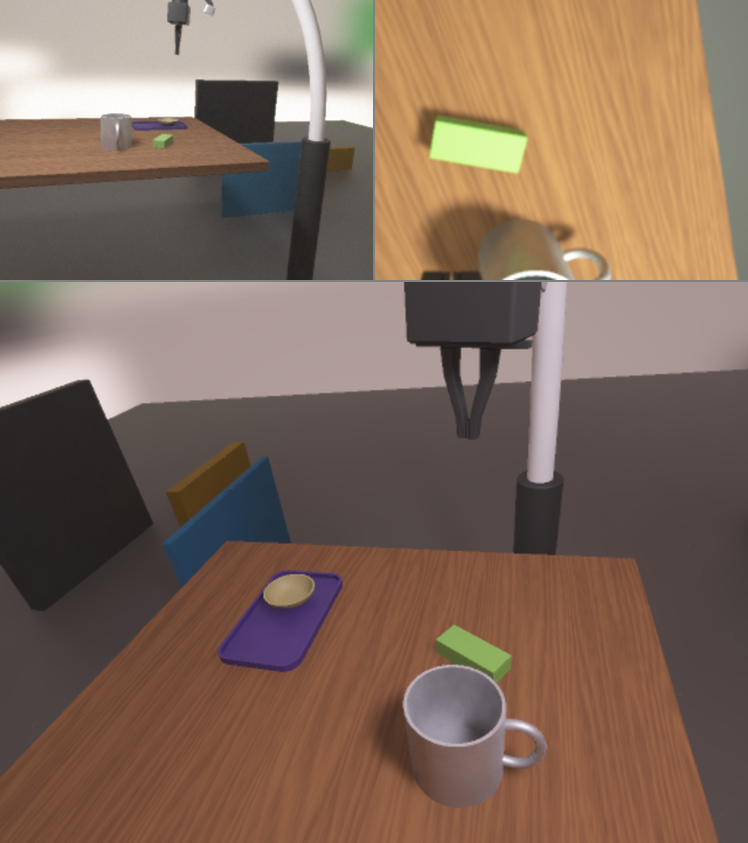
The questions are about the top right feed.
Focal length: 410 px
**How far do you reckon the box at (x=477, y=144) is from pixel (x=457, y=144)?**
0.018 meters

**Tell me how far it is between pixel (x=609, y=128) and pixel (x=536, y=7).**
0.135 meters

**distance from camera to the box at (x=477, y=144)?**
0.375 meters

**How far is pixel (x=609, y=128) from me, looking through this camera?**
0.428 meters

**Give me the depth of pixel (x=429, y=177).**
0.399 meters

**When you look at this photo, can you tell me which of the two, pixel (x=536, y=7) or pixel (x=701, y=146), is positioned farther away from the camera that took it?**
pixel (x=701, y=146)

**If I'm looking through this camera, how far away is pixel (x=429, y=140)?**
0.387 meters

**What depth does the camera see pixel (x=457, y=144) at?**
0.371 meters

